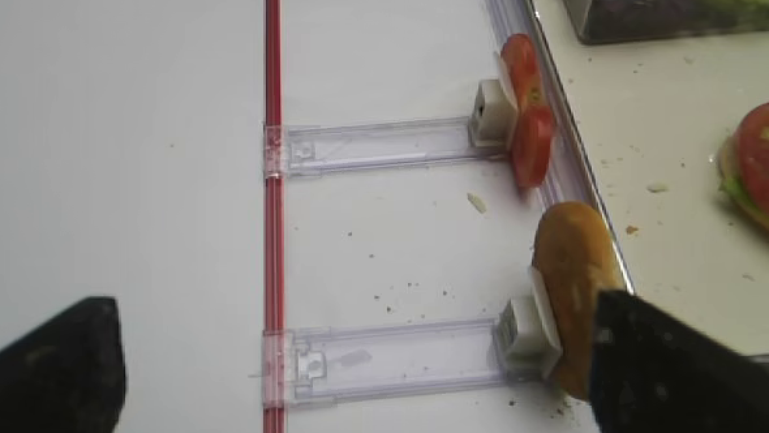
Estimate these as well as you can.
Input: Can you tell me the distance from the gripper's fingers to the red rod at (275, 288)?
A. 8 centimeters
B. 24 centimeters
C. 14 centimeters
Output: B
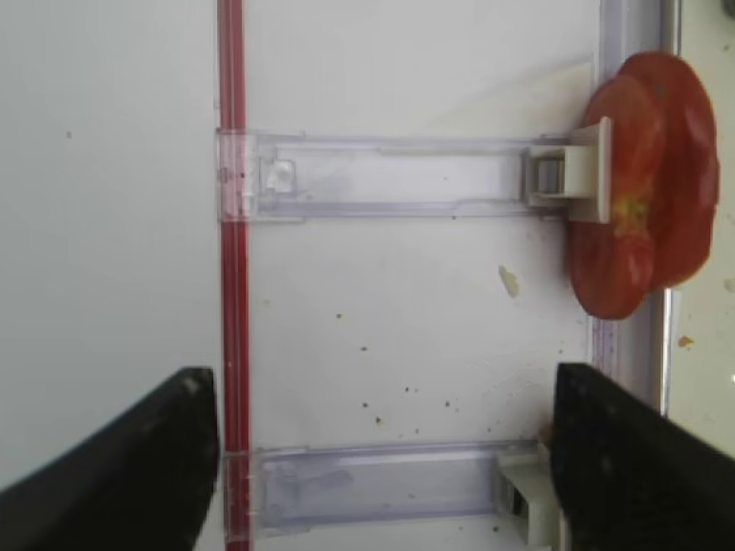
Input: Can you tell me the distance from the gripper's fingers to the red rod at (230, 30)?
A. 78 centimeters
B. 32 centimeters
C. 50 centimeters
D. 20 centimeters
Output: D
